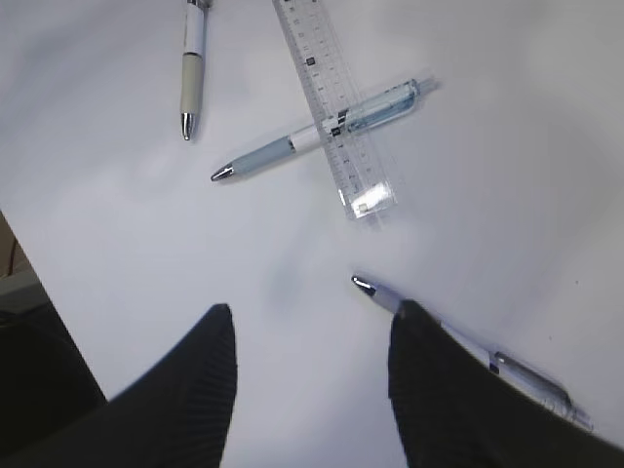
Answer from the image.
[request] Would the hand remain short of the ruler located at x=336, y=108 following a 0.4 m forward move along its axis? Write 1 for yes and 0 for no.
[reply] 0
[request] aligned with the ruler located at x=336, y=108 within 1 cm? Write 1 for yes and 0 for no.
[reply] 0
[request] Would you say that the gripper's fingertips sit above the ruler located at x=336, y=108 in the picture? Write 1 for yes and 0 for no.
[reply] 0
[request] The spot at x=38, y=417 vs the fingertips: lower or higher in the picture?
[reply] lower
